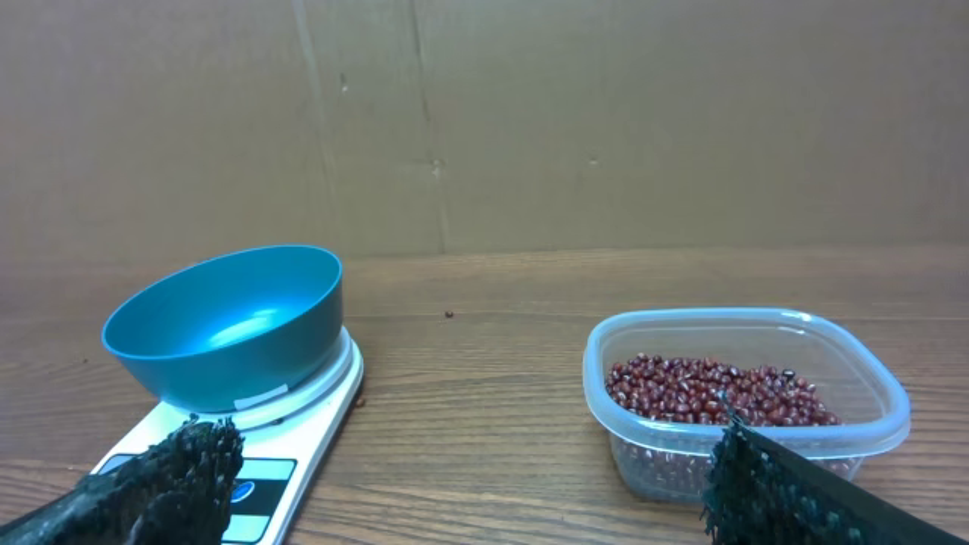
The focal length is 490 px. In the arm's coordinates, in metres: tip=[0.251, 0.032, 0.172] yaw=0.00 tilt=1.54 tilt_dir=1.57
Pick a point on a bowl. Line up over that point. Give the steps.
Bowl: pixel (220, 315)
Going straight down, the gripper lands: below the image
Offset right in the image ≈ -0.245 m
Offset up in the image ≈ 0.298 m
Image right, in the arm's axes = (cos(yaw), sin(yaw)) = (cos(0.00), sin(0.00)) = (1.000, 0.000)
Image up, in the arm's axes = (-sin(yaw), cos(yaw)) = (0.000, 1.000)
Move = offset right × image right + offset up × image up = -0.245 × (1.000, 0.000) + 0.298 × (0.000, 1.000) = (-0.245, 0.298) m
Target = tip + move = (0.251, 0.032) + (-0.245, 0.298) = (0.006, 0.330) m
Length of the move = √((-0.245)² + 0.298²) = 0.386 m
Lined up before the move (within 0.02 m)? 0.386 ≥ 0.02, so no
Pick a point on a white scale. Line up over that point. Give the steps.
White scale: pixel (288, 426)
Going straight down, the gripper lands: below the image
Offset right in the image ≈ -0.153 m
Offset up in the image ≈ 0.191 m
Image right, in the arm's axes = (cos(yaw), sin(yaw)) = (cos(0.00), sin(0.00)) = (1.000, 0.000)
Image up, in the arm's axes = (-sin(yaw), cos(yaw)) = (0.000, 1.000)
Move = offset right × image right + offset up × image up = -0.153 × (1.000, 0.000) + 0.191 × (0.000, 1.000) = (-0.153, 0.191) m
Target = tip + move = (0.251, 0.032) + (-0.153, 0.191) = (0.098, 0.223) m
Length of the move = √((-0.153)² + 0.191²) = 0.245 m
Lined up before the move (within 0.02 m)? 0.245 ≥ 0.02, so no
